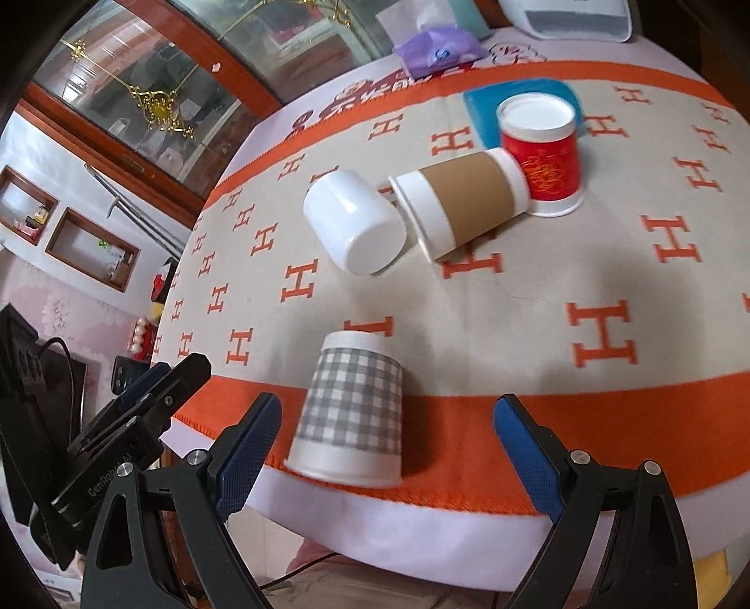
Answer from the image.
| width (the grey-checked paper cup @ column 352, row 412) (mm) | 57 |
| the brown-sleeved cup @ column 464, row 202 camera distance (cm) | 16.4 |
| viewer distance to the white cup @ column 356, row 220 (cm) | 20.1 |
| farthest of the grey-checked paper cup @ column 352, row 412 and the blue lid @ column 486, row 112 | blue lid |
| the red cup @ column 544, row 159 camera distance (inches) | 5.7 |
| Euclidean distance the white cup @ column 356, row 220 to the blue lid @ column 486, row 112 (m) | 0.145 |
